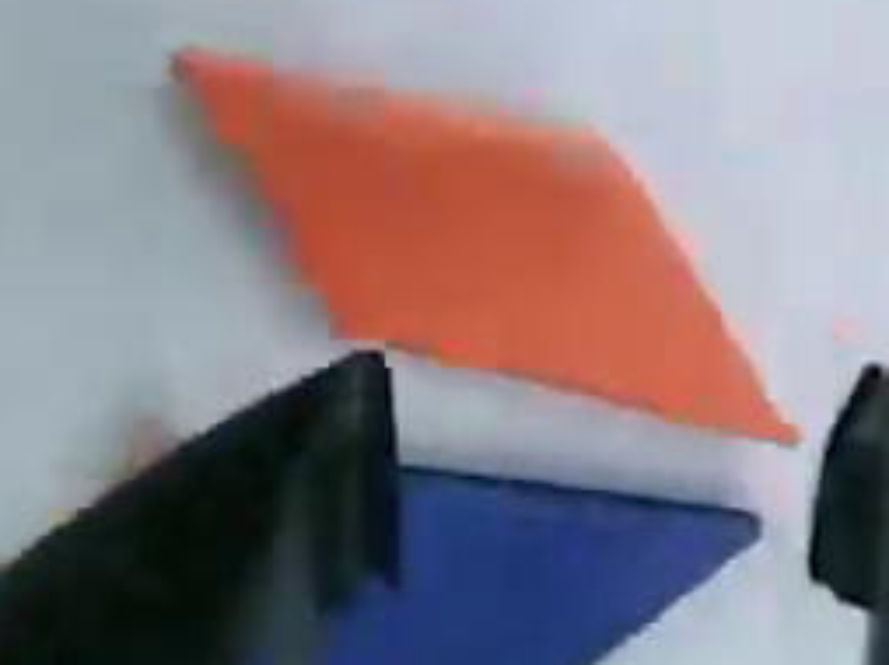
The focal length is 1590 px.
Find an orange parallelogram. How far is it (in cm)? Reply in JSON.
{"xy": [477, 232], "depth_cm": 18.4}
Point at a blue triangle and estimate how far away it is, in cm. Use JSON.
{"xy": [477, 617], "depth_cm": 18.2}
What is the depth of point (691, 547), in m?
0.181
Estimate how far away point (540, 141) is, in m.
0.184
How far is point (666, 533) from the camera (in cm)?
18.1
